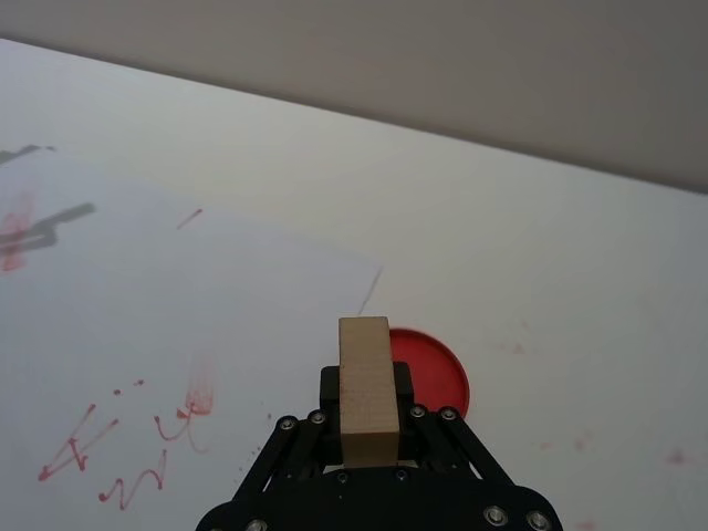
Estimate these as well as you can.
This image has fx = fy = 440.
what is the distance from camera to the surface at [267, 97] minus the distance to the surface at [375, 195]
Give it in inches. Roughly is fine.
Approximately 3 inches
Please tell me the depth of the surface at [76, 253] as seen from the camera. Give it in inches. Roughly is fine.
Approximately 11 inches
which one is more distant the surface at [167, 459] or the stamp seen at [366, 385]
The surface at [167, 459]
